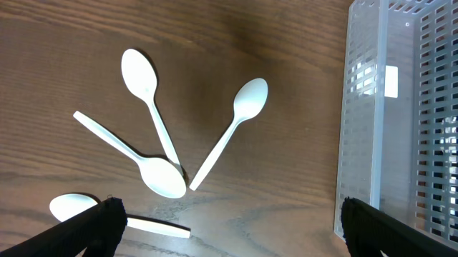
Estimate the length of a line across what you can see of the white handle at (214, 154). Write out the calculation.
Real size ≈ 10.1 cm
Edges: (192, 188), (236, 122)
Apparent size = √((236 − 192)² + (188 − 122)²) = 79 px
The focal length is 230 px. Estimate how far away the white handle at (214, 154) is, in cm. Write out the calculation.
Depth = focal length × real size / apparent size = 230 × 10.1 / 79 = 29.4 cm
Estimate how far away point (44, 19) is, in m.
0.293
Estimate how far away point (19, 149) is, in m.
0.276
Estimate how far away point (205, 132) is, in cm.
29.7
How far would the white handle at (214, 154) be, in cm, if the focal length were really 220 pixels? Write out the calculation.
Depth = focal length × real size / apparent size = 220 × 10.1 / 79 = 28.1 cm
